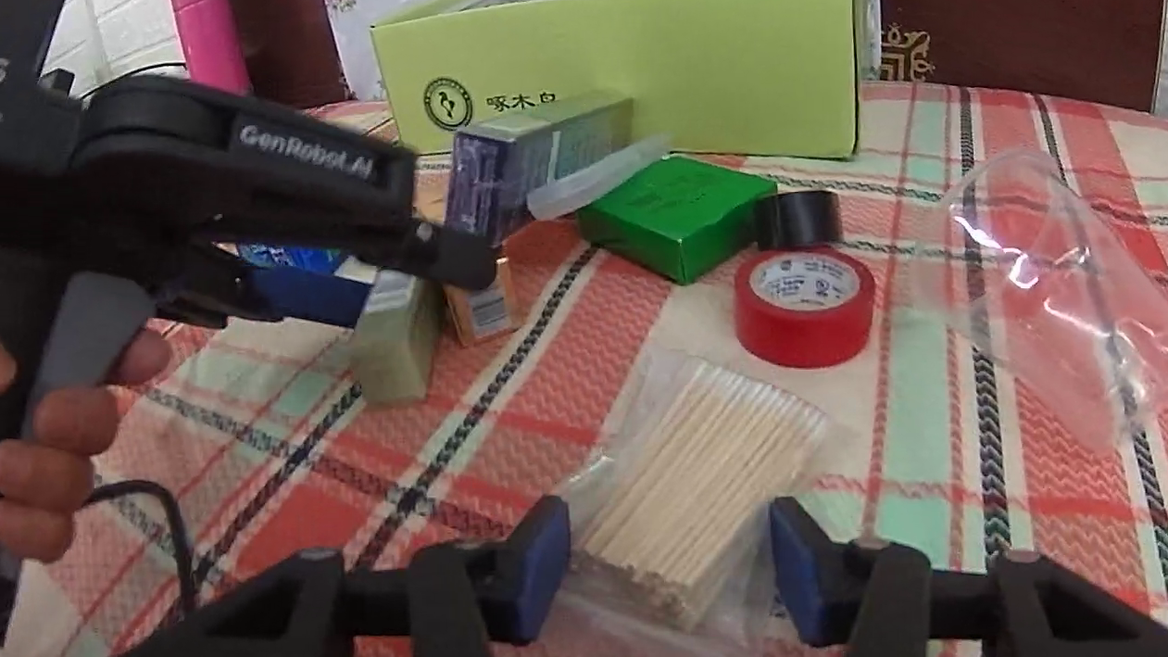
Hey, how wide's the black tape roll at (x=805, y=216), in meters? Format: JSON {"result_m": 0.021}
Which has the larger depth value, the pink bottle or the red tape roll at (x=805, y=309)? Format: JSON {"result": "pink bottle"}
what depth is the green packet at
Use meters. Format: JSON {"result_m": 0.263}
Distance from the pink bottle at (x=207, y=26) to the red tape roll at (x=805, y=309), in meters? Format: JSON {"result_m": 0.668}
Can you estimate how long the black tape roll at (x=805, y=216) is, in meters? Format: JSON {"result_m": 0.031}
